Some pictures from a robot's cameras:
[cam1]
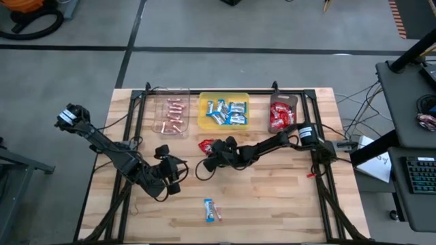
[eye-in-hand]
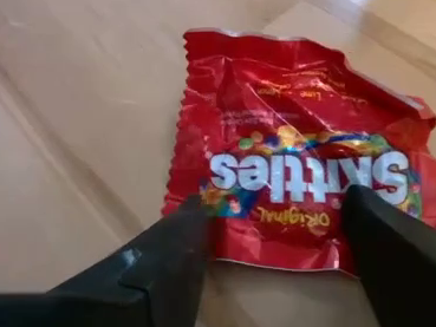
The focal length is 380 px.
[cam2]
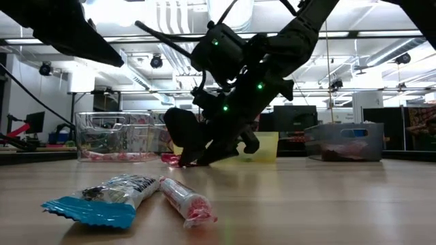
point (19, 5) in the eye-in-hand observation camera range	5.0 inches
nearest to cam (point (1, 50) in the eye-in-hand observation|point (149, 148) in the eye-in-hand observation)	Point (149, 148) in the eye-in-hand observation
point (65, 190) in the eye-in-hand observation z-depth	3.8 inches
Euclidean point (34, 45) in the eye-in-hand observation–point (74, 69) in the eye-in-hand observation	0.7 inches
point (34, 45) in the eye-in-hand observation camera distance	4.7 inches
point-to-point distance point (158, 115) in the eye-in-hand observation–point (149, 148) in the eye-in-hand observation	0.4 inches
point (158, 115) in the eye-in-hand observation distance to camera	4.0 inches
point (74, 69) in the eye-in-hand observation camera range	4.4 inches
